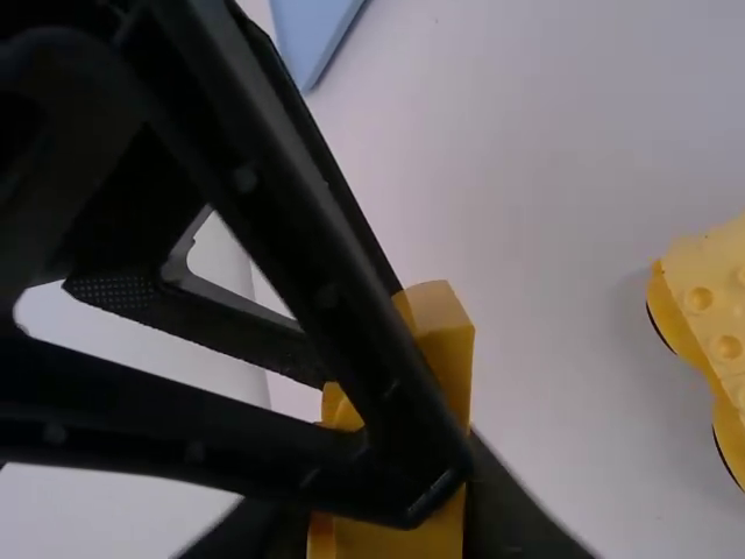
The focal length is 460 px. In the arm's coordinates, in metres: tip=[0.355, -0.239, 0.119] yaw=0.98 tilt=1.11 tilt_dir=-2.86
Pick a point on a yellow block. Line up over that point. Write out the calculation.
Yellow block: at (433, 313)
Where the gripper would land: (698, 404)
Gap right in the picture ~ 0.027 m, after correcting for the viewing angle (in raw pixels, the point is left of the landing spot)
Gap up in the picture ~ 0.026 m
Picture right, in the arm's axes = (cos(yaw), sin(yaw)) = (cos(0.98), sin(0.98)) = (0.557, 0.830)
Picture up, in the arm's axes = (-sin(yaw), cos(yaw)) = (-0.830, 0.557)
Move = gap right * picture right + gap up * picture up = 0.027 * (0.557, 0.830) + 0.026 * (-0.830, 0.557) = (-0.007, 0.037) m
Goal = tip + move = (0.355, -0.239) + (-0.007, 0.037) = (0.348, -0.202) m
Distance to move = sqrt((-0.007)**2 + 0.037**2) = 0.038 m
Lined up before the move (within 0.02 m)? 0.038 >= 0.02, so no
